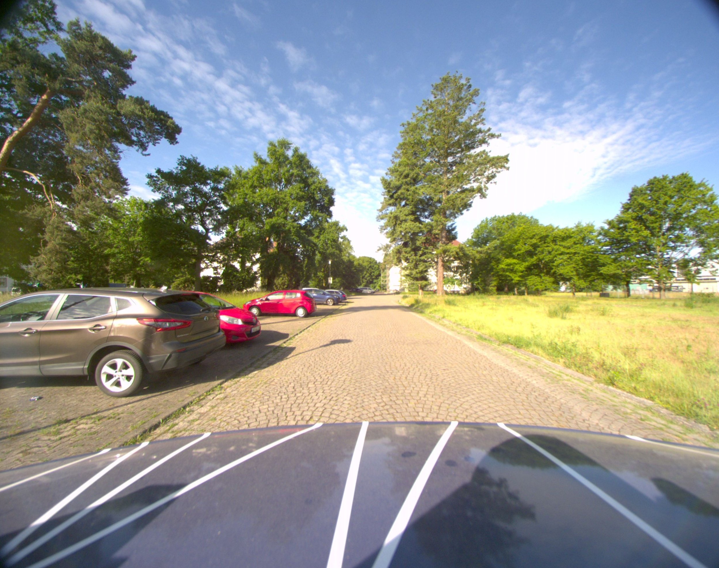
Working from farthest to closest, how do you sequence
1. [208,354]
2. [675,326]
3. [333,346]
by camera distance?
[675,326] > [333,346] > [208,354]

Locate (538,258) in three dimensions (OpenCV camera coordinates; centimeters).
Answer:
(2450, -346, 3544)

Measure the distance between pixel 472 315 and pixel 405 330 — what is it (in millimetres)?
5192

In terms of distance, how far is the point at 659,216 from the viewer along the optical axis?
70.3 ft

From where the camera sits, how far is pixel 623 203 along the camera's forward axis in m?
26.1

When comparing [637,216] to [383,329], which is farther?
[637,216]

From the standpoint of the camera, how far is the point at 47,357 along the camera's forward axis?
377cm

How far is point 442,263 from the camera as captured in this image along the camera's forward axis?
35.2 metres

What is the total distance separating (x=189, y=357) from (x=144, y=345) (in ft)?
2.03

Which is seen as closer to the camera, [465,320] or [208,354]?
[208,354]

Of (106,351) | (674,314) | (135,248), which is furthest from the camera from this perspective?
(135,248)

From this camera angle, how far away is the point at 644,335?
8553mm

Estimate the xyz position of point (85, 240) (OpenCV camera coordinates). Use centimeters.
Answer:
(-1983, -315, 1977)

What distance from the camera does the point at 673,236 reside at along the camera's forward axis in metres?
22.0

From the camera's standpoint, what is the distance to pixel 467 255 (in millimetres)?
30926

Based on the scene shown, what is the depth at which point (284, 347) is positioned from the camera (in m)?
7.80

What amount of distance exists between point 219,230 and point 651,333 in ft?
141

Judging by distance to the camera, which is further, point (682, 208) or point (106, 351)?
point (682, 208)

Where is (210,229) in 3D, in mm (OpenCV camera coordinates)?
(-18954, -6928, 34573)

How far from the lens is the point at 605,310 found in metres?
16.1

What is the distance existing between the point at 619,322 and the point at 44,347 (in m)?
17.3

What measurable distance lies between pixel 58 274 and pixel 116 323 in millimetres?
23667

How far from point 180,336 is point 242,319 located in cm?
313
